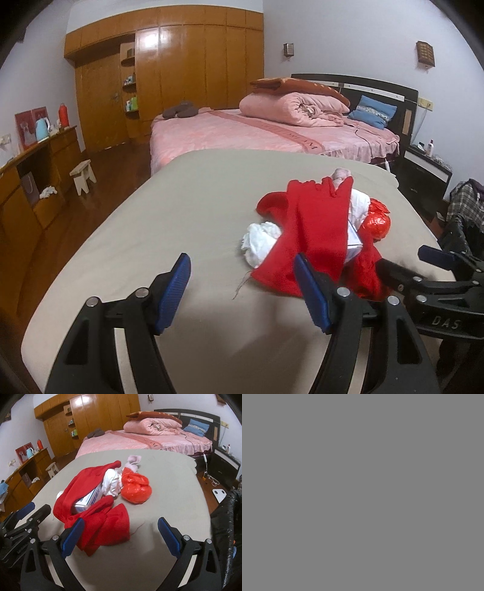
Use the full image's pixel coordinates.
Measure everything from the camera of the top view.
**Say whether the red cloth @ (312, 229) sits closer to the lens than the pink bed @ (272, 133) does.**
yes

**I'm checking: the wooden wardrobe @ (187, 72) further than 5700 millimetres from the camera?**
no

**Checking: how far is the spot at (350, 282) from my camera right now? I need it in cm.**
approx. 13.8 centimetres

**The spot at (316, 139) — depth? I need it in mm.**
approx. 862 millimetres

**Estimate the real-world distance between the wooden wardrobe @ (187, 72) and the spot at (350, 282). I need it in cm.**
approx. 329.1 centimetres

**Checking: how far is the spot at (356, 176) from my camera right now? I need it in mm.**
approx. 354 millimetres

